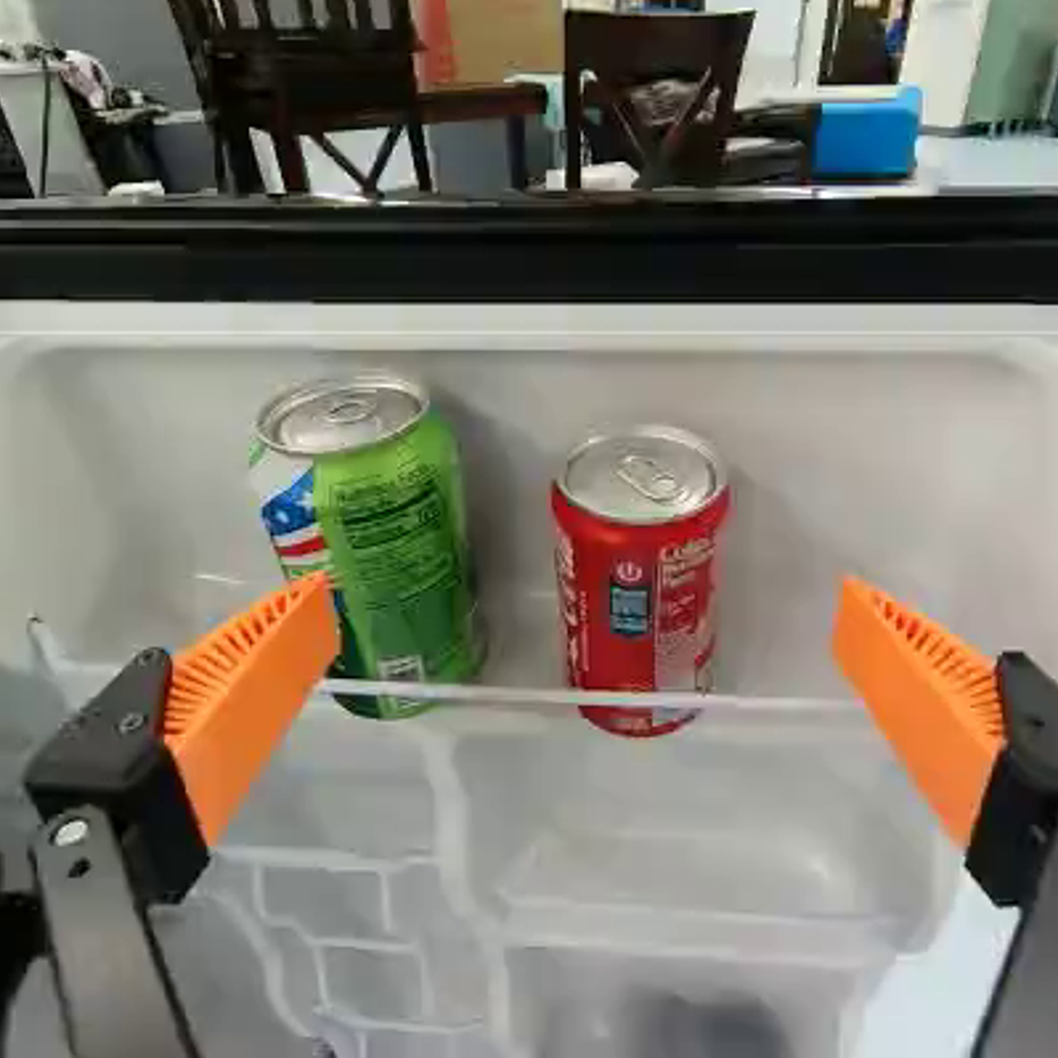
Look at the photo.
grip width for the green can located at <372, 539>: 5.8 cm
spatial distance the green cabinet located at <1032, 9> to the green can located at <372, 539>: 749.7 cm
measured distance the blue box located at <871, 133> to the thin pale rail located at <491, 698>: 388.9 cm
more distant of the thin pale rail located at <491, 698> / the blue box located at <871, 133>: The blue box
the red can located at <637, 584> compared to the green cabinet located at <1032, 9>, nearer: The red can
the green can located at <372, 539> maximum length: 10.3 cm
